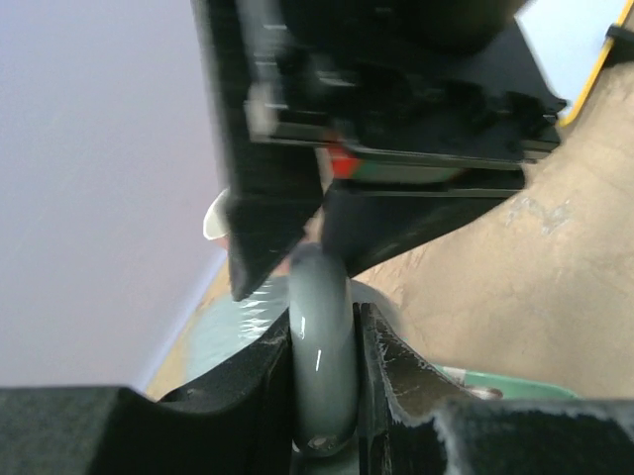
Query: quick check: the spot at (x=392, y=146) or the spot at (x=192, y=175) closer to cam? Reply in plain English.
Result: The nearer one is the spot at (x=392, y=146).
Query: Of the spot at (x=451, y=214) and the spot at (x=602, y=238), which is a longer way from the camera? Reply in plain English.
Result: My answer is the spot at (x=602, y=238).
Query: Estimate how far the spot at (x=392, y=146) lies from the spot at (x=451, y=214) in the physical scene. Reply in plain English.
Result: About 0.048 metres.
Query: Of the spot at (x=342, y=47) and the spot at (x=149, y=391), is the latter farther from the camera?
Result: Yep
